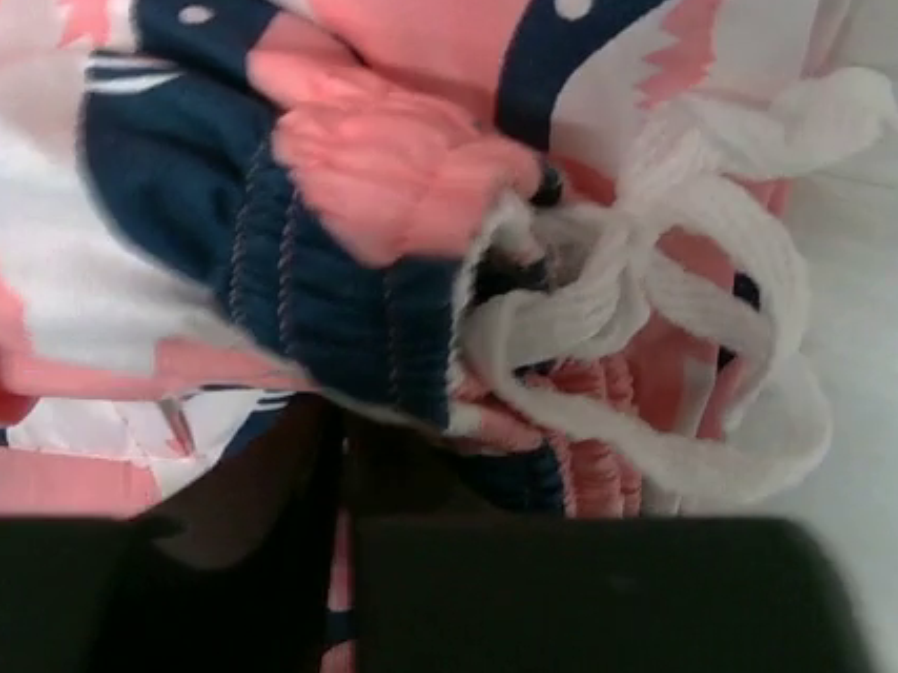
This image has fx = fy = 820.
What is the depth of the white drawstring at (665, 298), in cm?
10.4
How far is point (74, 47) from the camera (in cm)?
10.5
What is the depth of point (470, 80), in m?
0.105
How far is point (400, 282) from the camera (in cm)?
9.2
